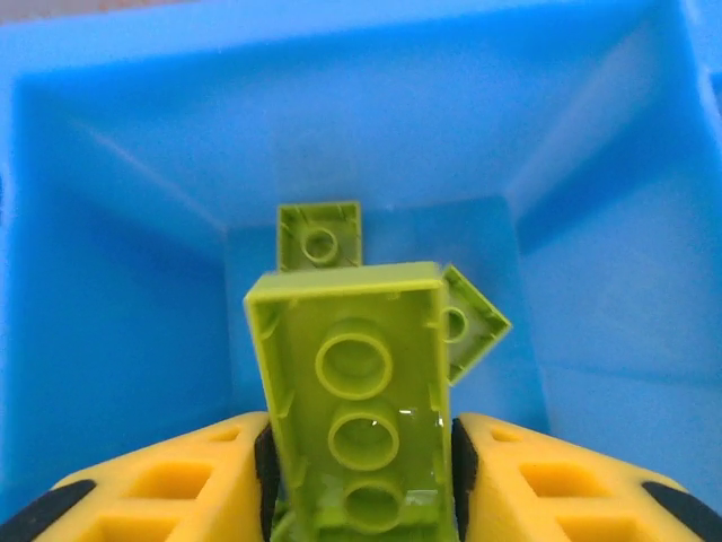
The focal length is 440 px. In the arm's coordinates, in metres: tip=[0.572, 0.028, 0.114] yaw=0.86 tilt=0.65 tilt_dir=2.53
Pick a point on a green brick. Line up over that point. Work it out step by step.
Green brick: at (477, 326)
Where the gripper would land: (367, 433)
Error right in the picture ≈ 0.035 m
Error up in the picture ≈ 0.026 m
Picture right, in the arm's axes = (cos(yaw), sin(yaw)) = (cos(0.86), sin(0.86)) = (0.652, 0.758)
Picture up, in the arm's axes = (-sin(yaw), cos(yaw)) = (-0.758, 0.652)
Move = error right × picture right + error up × picture up = 0.035 × (0.652, 0.758) + 0.026 × (-0.758, 0.652) = (0.003, 0.043) m
Goal = tip + move = (0.572, 0.028) + (0.003, 0.043) = (0.575, 0.071) m
Length of the move = √(0.003² + 0.043²) = 0.043 m
Already lined up (within 0.02 m)? 0.043 ≥ 0.02, so no
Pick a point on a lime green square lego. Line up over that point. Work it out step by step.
Lime green square lego: at (319, 234)
Where the gripper would land: (367, 433)
Error right in the picture ≈ -0.023 m
Error up in the picture ≈ 0.062 m
Picture right, in the arm's axes = (cos(yaw), sin(yaw)) = (cos(0.86), sin(0.86)) = (0.652, 0.758)
Picture up, in the arm's axes = (-sin(yaw), cos(yaw)) = (-0.758, 0.652)
Move = error right × picture right + error up × picture up = -0.023 × (0.652, 0.758) + 0.062 × (-0.758, 0.652) = (-0.062, 0.023) m
Goal = tip + move = (0.572, 0.028) + (-0.062, 0.023) = (0.510, 0.051) m
Length of the move = √((-0.062)² + 0.023²) = 0.066 m
Already lined up (within 0.02 m)? 0.066 ≥ 0.02, so no
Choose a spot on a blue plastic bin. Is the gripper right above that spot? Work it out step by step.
Blue plastic bin: at (527, 143)
Where the gripper would land: (367, 433)
Error right in the picture ≈ 0.049 m
Error up in the picture ≈ 0.084 m
Picture right, in the arm's axes = (cos(yaw), sin(yaw)) = (cos(0.86), sin(0.86)) = (0.652, 0.758)
Picture up, in the arm's axes = (-sin(yaw), cos(yaw)) = (-0.758, 0.652)
Move = error right × picture right + error up × picture up = 0.049 × (0.652, 0.758) + 0.084 × (-0.758, 0.652) = (-0.032, 0.092) m
Goal = tip + move = (0.572, 0.028) + (-0.032, 0.092) = (0.540, 0.120) m
Length of the move = √((-0.032)² + 0.092²) = 0.097 m
Lined up (within 0.02 m)? 0.097 ≥ 0.02, so no
